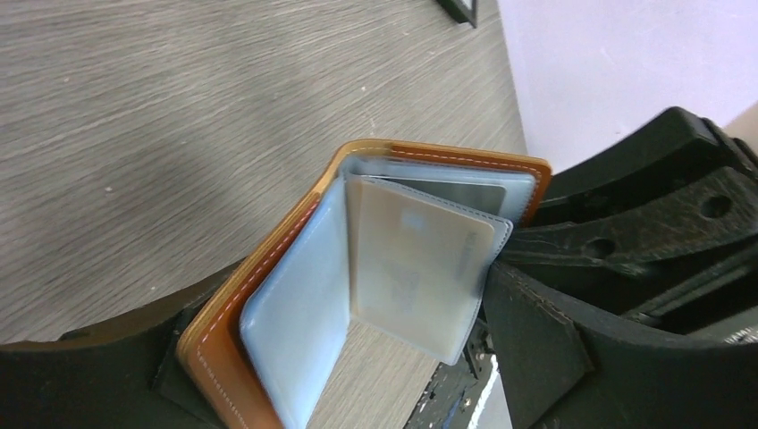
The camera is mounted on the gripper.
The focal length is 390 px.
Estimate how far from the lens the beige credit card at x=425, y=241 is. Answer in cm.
13.4cm or so.
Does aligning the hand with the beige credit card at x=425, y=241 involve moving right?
Yes
